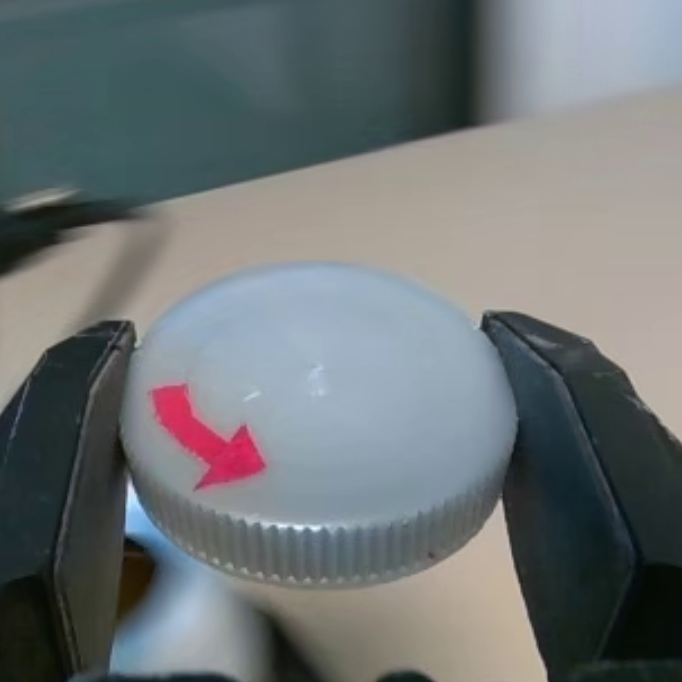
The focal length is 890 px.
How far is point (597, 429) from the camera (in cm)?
9.9
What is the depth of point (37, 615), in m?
0.08
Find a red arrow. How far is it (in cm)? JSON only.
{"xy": [234, 458], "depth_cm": 10.8}
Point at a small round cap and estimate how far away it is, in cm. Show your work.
Position in the image: (319, 409)
Edges: (122, 424), (514, 424)
Size in the image = 514 − 122 = 392 px
Actual size ≈ 5.0 cm
Distance from the camera = focal length × actual size ÷ size in the image = 890 × 5.0 ÷ 392 = 11.4 cm
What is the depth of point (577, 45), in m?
1.52
